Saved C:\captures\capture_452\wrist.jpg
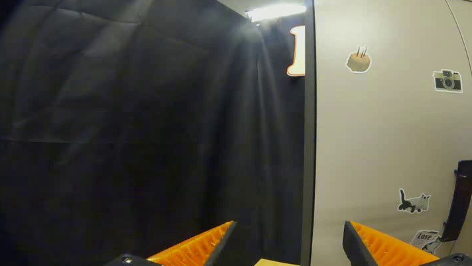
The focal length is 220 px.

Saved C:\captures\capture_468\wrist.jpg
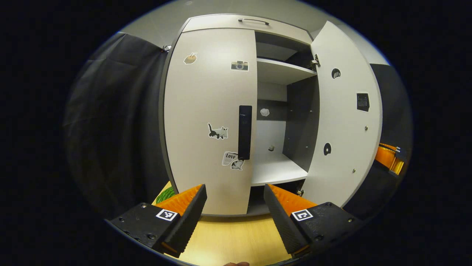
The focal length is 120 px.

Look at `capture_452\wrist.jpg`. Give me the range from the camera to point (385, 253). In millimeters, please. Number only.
77

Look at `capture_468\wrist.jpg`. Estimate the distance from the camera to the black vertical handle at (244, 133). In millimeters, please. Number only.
269

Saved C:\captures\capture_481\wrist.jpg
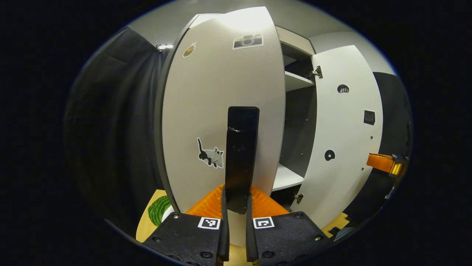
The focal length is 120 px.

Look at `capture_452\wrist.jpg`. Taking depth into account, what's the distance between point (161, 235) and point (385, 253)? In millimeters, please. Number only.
745

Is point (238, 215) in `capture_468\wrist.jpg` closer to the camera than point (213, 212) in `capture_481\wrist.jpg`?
no

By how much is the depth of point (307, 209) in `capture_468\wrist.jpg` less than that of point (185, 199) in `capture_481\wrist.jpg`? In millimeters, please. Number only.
87

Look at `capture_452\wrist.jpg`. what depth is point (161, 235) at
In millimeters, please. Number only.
643

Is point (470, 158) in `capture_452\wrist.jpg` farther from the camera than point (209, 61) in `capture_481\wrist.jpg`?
yes

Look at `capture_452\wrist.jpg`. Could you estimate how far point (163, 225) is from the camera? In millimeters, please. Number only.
657

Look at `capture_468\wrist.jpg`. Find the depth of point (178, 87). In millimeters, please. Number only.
268

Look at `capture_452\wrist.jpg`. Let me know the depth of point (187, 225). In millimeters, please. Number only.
735

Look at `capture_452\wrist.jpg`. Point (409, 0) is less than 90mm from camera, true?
no

